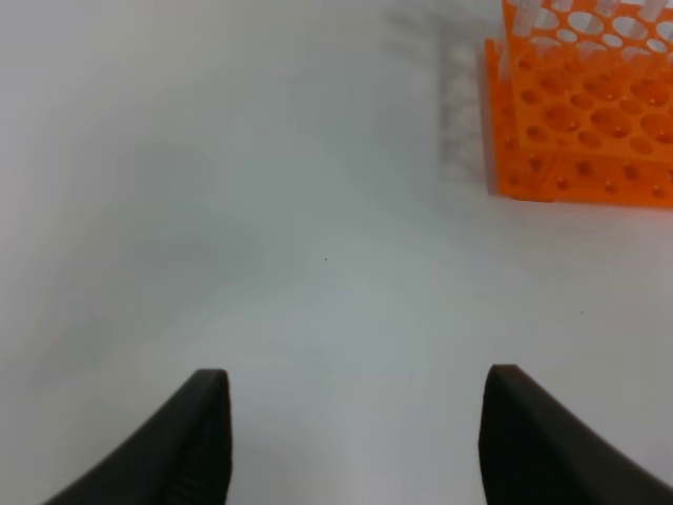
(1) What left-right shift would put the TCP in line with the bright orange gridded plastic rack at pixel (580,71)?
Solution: 6.9 inches to the right
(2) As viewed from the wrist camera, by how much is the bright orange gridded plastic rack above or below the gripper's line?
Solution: 0.6 inches up
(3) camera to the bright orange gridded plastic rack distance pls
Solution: 18.8 inches
